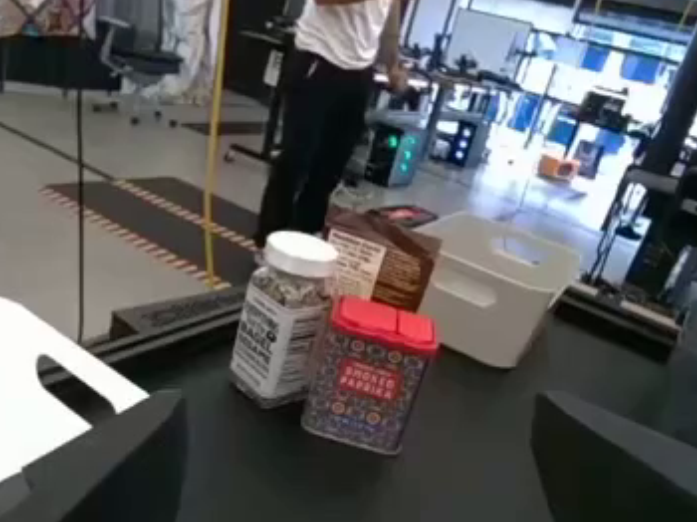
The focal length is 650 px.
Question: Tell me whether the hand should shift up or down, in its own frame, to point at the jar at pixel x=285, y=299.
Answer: down

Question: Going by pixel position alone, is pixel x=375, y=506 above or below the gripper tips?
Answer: below

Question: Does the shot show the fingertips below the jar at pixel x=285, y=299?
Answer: yes

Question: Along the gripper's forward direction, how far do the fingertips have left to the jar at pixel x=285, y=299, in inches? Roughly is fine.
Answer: 11

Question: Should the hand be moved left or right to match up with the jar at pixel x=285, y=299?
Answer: left

